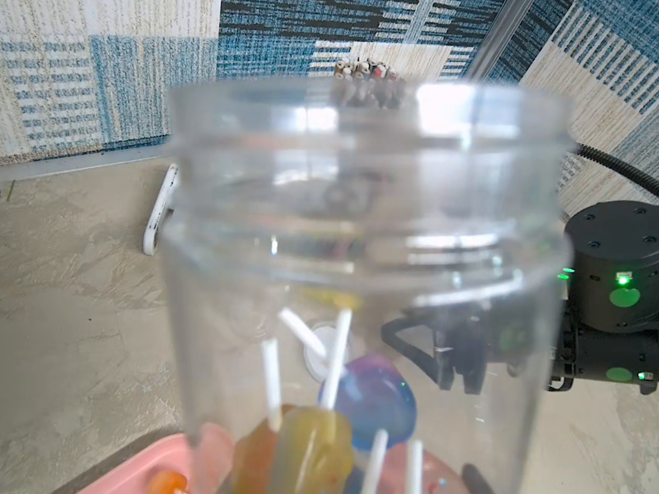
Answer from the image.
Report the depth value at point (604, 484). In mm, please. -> 373
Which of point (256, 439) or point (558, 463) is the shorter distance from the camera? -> point (256, 439)
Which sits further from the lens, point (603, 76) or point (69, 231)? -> point (603, 76)
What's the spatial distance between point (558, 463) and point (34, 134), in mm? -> 610
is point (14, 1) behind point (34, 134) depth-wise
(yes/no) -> no
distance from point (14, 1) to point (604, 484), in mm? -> 683
